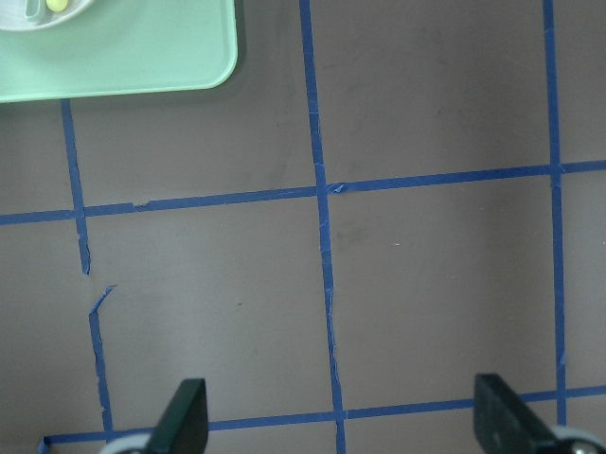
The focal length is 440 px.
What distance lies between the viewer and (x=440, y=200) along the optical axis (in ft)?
1.46

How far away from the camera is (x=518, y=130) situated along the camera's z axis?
0.44m

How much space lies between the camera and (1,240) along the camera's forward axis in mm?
441

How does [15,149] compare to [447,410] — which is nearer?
[15,149]

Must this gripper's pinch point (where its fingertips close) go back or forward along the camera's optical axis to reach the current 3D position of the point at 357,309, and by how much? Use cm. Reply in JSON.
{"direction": "forward", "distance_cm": 29.4}

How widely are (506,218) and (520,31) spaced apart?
18.4cm

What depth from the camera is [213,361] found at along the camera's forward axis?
45.7 cm

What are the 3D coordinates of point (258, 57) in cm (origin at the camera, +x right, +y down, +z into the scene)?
(-4.5, -16.7, 42.8)

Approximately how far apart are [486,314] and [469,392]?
0.284 ft

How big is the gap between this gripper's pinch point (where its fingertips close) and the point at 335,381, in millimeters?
319

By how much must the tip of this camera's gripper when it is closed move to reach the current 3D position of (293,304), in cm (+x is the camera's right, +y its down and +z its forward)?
(-2.4, 2.0, 29.2)

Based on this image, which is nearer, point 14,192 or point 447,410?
point 14,192

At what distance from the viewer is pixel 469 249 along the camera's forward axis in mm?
450

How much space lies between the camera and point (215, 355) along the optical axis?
456 millimetres

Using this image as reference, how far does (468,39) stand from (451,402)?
14.65 inches

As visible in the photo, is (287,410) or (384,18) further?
(287,410)

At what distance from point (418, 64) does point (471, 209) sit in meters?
0.15

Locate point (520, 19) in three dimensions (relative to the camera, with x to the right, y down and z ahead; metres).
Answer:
(0.211, -0.205, 0.428)

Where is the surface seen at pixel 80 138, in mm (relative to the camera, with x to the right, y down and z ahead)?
(-221, -89, 433)

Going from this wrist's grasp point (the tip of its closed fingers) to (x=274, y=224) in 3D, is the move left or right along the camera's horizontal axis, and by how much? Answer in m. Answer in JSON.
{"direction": "left", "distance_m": 0.043}

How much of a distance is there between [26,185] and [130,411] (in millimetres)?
254

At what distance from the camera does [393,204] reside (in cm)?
44.4

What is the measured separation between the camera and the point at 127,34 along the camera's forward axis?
1.387 ft

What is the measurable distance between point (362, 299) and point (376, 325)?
32 mm

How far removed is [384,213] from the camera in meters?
0.45
